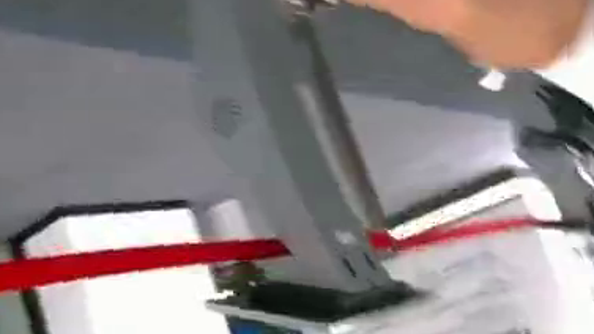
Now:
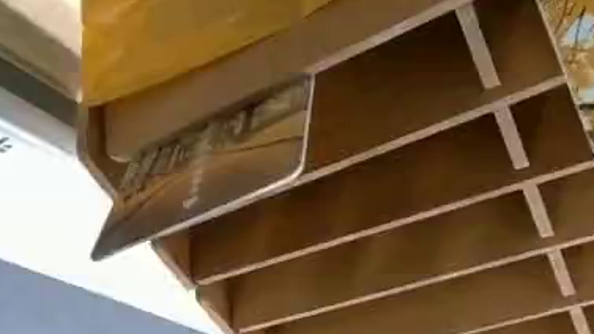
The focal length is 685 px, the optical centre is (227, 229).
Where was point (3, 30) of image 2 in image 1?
out of view
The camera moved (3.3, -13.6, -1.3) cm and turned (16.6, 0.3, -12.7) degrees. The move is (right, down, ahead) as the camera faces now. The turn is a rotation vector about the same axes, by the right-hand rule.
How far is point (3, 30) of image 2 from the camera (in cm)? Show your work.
In image 1: out of view, so can't triangulate
Estimated depth ≈ 23.1 cm
